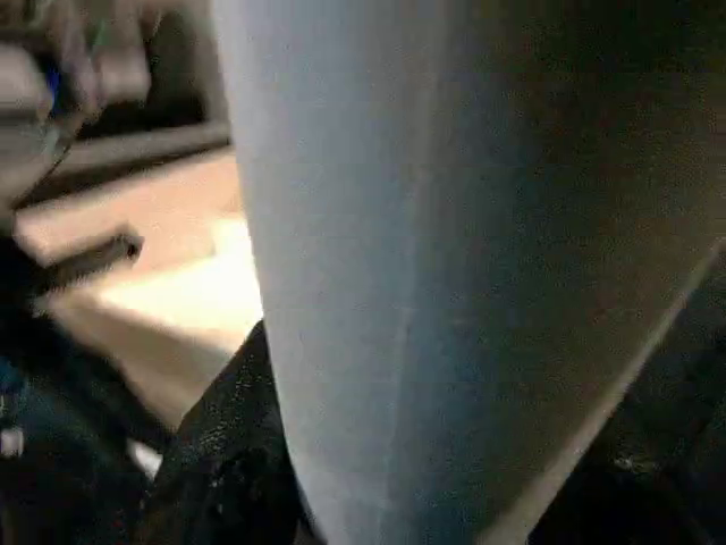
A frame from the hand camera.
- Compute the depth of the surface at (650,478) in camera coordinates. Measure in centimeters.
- 6.8 centimeters from the camera.
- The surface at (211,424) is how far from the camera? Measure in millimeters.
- 75 millimeters.
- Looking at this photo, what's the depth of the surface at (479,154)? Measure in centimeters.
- Around 3.9 centimeters.
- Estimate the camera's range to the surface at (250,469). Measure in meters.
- I'd estimate 0.071 meters.
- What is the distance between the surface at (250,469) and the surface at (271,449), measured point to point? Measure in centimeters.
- I'd say 0.5 centimeters.
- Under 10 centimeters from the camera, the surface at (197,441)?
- yes
